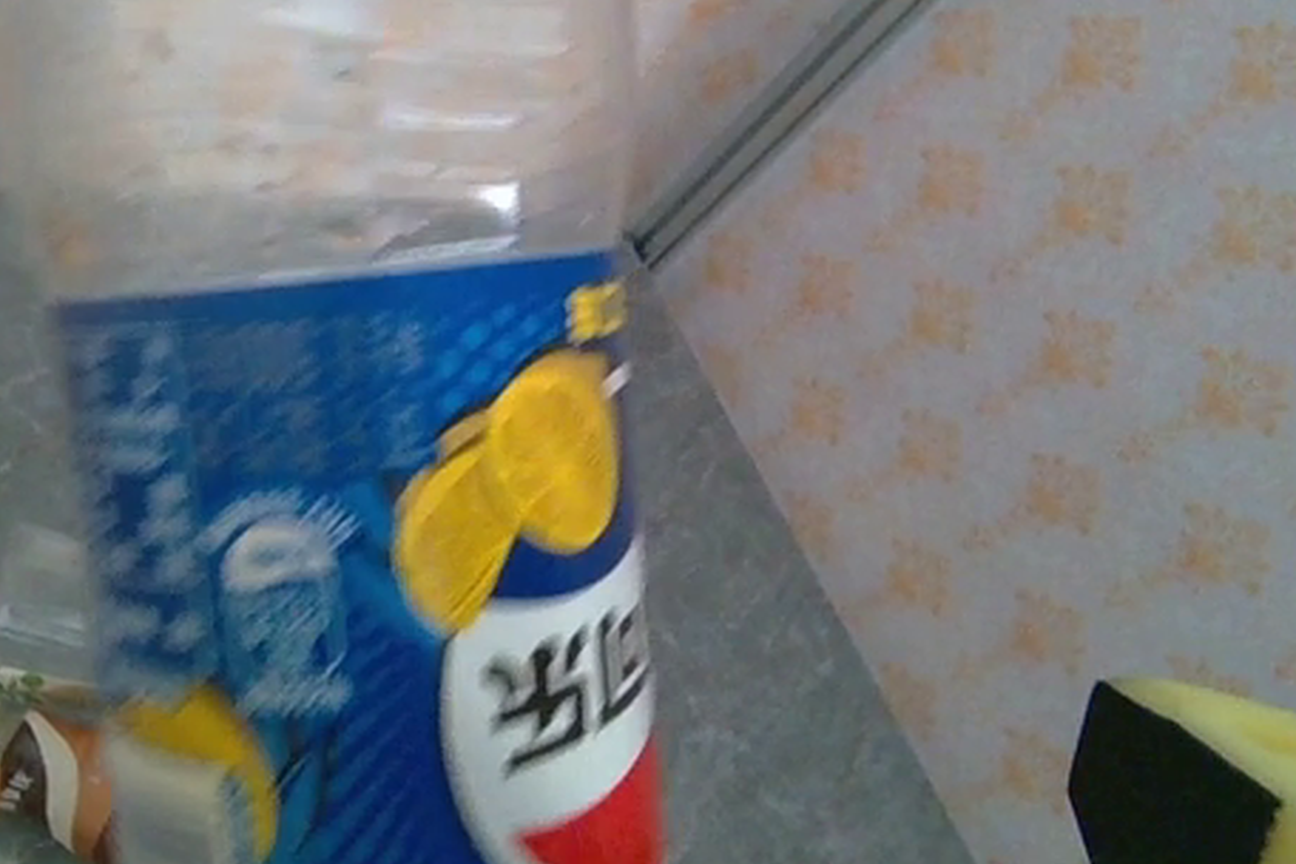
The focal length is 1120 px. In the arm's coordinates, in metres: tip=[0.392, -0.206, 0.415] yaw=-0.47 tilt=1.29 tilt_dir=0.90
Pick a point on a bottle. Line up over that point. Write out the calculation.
Bottle: at (314, 791)
Where the gripper would land: (520, 737)
Offset right in the picture ≈ -0.014 m
Offset up in the picture ≈ -0.005 m
Picture right, in the arm's axes = (cos(yaw), sin(yaw)) = (cos(-0.47), sin(-0.47)) = (0.892, -0.453)
Picture up, in the arm's axes = (-sin(yaw), cos(yaw)) = (0.453, 0.892)
Move = offset right × picture right + offset up × picture up = -0.014 × (0.892, -0.453) + (-0.005) × (0.453, 0.892) = (-0.015, 0.002) m
New position = tip + move = (0.392, -0.206) + (-0.015, 0.002) = (0.377, -0.204) m
Distance to move = √((-0.015)² + 0.002²) = 0.015 m
Already lined up (within 0.02 m)? 0.015 < 0.02, so yes
